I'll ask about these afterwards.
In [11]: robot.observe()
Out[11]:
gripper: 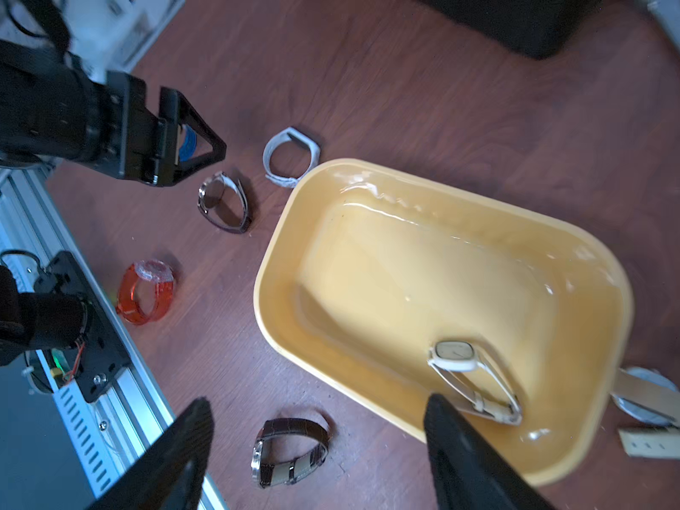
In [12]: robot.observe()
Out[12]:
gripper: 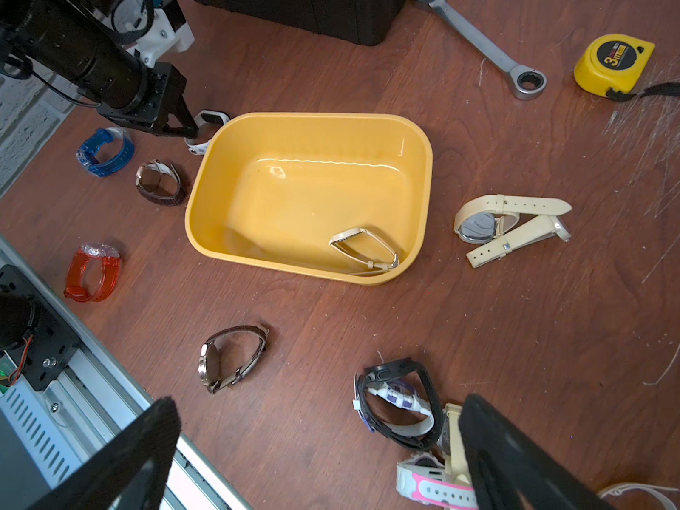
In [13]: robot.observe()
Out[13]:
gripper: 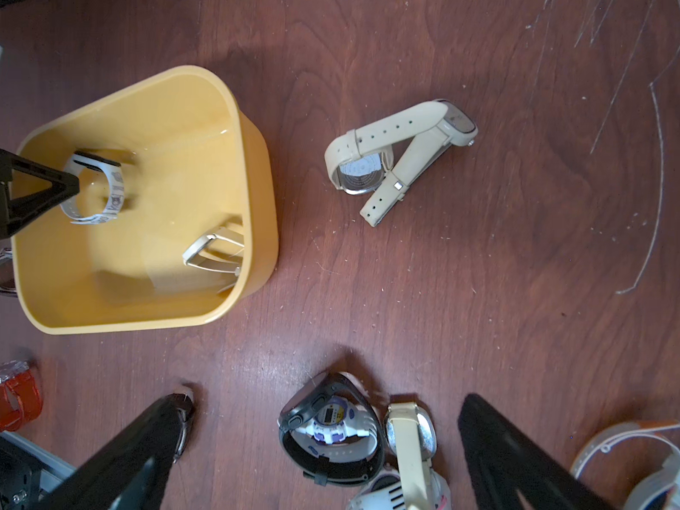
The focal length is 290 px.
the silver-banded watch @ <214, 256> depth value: 24.9 cm.
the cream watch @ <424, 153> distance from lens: 18.4 cm.
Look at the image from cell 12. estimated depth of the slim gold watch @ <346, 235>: 31.3 cm.
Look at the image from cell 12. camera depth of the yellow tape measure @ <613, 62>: 31.0 cm.
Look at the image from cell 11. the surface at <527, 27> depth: 26.2 cm.
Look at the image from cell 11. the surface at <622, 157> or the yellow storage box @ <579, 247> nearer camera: The yellow storage box @ <579, 247>.
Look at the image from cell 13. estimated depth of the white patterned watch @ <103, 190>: 27.2 cm.
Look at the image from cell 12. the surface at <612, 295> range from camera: 27.6 cm.
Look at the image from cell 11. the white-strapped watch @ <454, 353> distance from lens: 25.1 cm.
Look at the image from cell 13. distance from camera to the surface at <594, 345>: 18.6 cm.
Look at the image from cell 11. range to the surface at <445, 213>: 25.4 cm.
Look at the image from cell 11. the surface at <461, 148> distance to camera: 28.8 cm.
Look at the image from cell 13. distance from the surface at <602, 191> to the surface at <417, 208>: 10.7 cm.
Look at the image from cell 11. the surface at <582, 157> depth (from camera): 26.5 cm.
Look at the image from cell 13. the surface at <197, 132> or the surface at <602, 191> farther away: The surface at <197, 132>.
